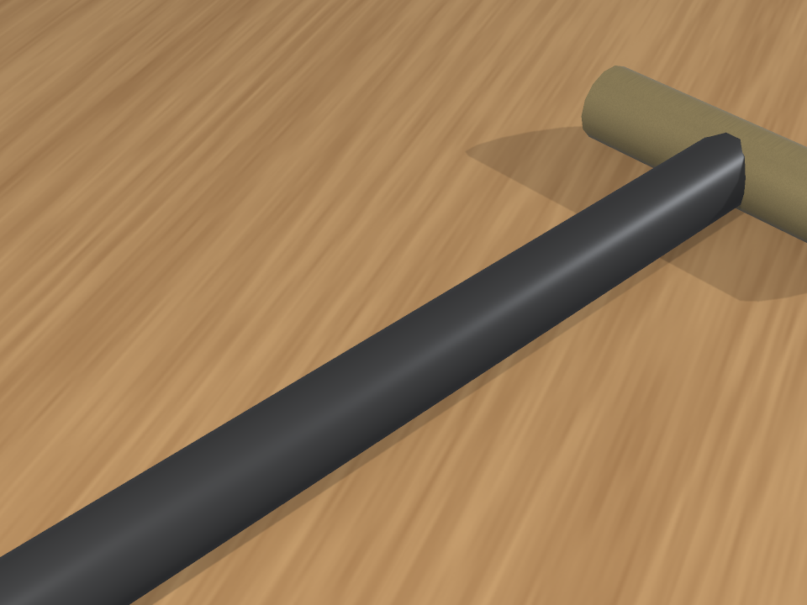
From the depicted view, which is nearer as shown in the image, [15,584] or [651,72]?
[15,584]

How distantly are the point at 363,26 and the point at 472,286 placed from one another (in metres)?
0.21

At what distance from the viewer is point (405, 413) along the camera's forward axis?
0.35 metres

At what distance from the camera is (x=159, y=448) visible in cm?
36.1

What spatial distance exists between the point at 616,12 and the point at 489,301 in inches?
9.25

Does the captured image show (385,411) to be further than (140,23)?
No

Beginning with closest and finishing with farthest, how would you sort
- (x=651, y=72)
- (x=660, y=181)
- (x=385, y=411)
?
(x=385, y=411), (x=660, y=181), (x=651, y=72)

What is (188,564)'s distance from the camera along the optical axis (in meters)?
0.32

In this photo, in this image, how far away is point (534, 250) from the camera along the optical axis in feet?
1.27

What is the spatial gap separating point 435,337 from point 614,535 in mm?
69

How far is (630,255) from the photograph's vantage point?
0.40 meters

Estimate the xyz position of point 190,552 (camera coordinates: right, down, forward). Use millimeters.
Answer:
(-49, 58, 315)

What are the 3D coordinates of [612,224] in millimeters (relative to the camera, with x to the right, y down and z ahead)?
(61, -23, 398)

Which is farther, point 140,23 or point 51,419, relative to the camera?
point 140,23

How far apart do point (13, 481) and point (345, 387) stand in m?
0.09

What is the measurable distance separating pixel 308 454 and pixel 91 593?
2.46 inches

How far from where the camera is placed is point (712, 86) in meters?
0.51

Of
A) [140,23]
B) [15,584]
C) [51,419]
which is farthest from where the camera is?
[140,23]

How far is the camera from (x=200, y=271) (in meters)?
0.42

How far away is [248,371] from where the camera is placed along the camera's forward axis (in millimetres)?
385

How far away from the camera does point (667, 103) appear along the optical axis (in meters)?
0.45

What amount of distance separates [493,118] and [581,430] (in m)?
0.17

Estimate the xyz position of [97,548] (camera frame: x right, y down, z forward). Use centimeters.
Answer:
(-6.8, 5.4, 30.1)
